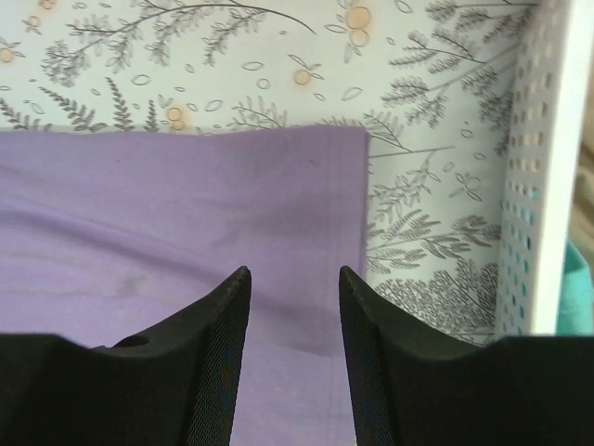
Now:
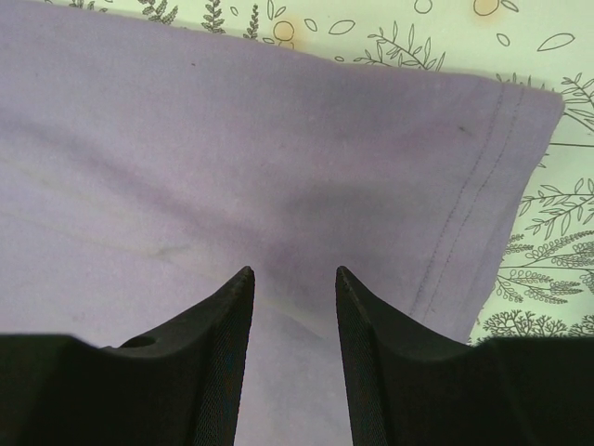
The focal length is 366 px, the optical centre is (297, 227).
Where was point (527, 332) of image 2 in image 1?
[402, 295]
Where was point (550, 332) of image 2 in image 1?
[417, 290]
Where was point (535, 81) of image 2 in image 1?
[347, 119]
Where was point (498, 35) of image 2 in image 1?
[316, 95]
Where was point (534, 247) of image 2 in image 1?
[384, 230]
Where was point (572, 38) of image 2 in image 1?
[360, 90]
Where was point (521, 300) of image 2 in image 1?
[389, 272]
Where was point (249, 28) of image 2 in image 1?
[149, 116]
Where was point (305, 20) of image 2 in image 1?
[188, 105]
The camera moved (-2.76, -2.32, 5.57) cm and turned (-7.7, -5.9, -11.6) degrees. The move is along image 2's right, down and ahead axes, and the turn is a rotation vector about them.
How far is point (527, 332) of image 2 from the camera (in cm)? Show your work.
Match in image 1: (402, 295)
Lens distortion: small
With the camera's turn undone = (402, 295) rotated by (7.7, 5.9, 11.6) degrees = (430, 270)
Parallax in x = 430 - 527 = -97 px
Pixels from centre = 430 - 297 = 133 px
Depth = (focal length × move right - pixels from centre × move ahead) / parallax = (366 × (-2.76) - 133 × 5.57) / (-97) = (-1010.16 - 740.81) / (-97) = -1750.97 / (-97) = 18.1 cm
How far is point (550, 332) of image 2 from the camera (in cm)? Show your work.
Match in image 1: (417, 290)
Lens distortion: small
With the camera's turn undone = (417, 290) rotated by (7.7, 5.9, 11.6) degrees = (447, 269)
Parallax in x = 447 - 550 = -103 px
Pixels from centre = 447 - 297 = 150 px
Depth = (focal length × move right - pixels from centre × move ahead) / parallax = (366 × (-2.76) - 150 × 5.57) / (-103) = (-1010.16 - 835.5) / (-103) = -1845.66 / (-103) = 17.9 cm
